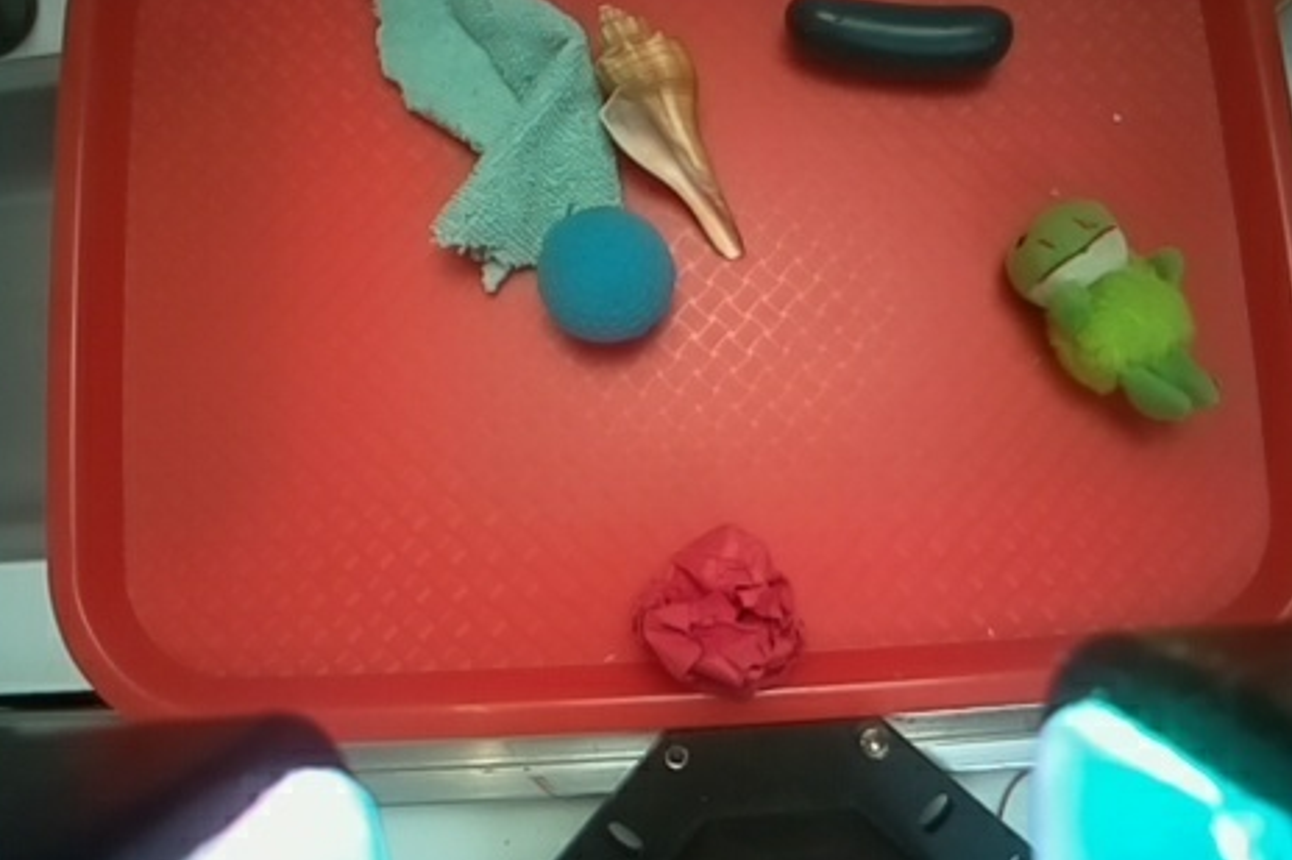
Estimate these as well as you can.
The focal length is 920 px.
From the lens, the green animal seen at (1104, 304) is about 0.27 m away.
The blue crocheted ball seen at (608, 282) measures 0.04 m across.
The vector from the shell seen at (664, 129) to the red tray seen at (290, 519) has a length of 0.17 m.
